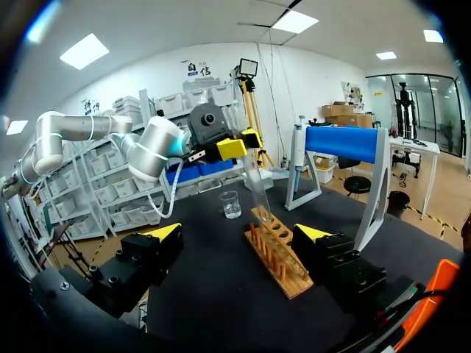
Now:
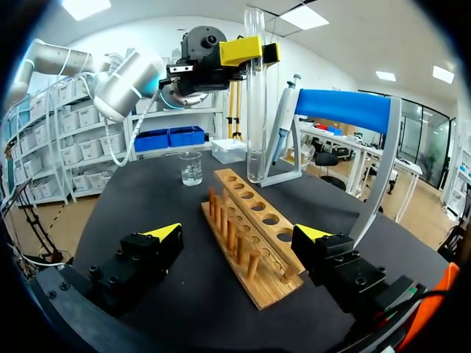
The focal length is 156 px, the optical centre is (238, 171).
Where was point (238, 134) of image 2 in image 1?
[263, 152]
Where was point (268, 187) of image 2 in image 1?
[294, 210]
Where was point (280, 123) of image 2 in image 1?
[295, 161]
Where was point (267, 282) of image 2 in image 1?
[293, 281]
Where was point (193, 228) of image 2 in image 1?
[241, 251]
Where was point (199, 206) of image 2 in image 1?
[242, 235]
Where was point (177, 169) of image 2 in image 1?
[220, 205]
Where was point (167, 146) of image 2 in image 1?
[199, 176]
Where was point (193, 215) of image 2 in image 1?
[239, 242]
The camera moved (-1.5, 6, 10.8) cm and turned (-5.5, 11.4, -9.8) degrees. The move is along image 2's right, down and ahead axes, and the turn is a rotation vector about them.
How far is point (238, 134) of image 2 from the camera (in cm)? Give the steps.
Same point in image 1: (263, 152)
Lens distortion: small
With the camera's turn undone = (263, 152) rotated by (5.5, -11.4, 9.8) degrees = (236, 139)
Disparity in y = 139 − 134 = 5 px, too small to triangulate
Depth ≈ 210.2 cm
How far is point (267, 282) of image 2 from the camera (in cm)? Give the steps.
Same point in image 1: (293, 281)
Lens distortion: too large to triangulate
Depth ≈ 16.0 cm
